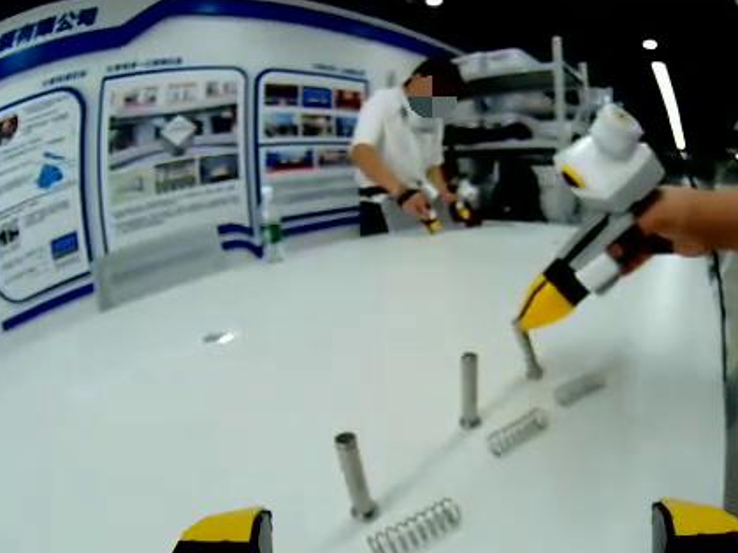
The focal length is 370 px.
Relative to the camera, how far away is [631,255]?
237 mm

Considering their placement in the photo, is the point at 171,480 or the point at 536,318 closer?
the point at 171,480

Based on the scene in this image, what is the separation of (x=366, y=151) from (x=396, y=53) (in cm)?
205.8

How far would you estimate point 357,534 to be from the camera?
17.2 centimetres

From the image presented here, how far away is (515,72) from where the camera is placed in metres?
2.157

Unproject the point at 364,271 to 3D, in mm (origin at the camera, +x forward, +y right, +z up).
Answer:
(840, -10, 12)

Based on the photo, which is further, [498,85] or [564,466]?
[498,85]

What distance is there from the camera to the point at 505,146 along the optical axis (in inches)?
86.18

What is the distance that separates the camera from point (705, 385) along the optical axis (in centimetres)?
23.7

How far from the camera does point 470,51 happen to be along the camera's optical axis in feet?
11.524

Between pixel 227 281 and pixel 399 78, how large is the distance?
9.016 feet

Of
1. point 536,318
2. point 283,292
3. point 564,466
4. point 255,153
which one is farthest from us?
point 255,153

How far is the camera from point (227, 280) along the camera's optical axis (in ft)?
3.115

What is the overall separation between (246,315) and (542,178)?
6.952 feet

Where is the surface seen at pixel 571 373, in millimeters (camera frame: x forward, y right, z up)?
(308, 192, -90)

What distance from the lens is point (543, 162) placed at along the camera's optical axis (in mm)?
2189

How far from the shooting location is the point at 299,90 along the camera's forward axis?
239.0 cm

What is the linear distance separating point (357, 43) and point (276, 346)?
2.915 m

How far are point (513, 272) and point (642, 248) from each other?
0.481m

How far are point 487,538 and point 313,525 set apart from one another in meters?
0.101

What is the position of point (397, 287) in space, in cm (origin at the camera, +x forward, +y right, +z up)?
(67.5, 5.2, -1.9)

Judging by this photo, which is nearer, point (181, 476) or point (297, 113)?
point (181, 476)

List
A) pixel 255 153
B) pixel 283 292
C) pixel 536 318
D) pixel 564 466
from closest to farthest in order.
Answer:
1. pixel 564 466
2. pixel 536 318
3. pixel 283 292
4. pixel 255 153
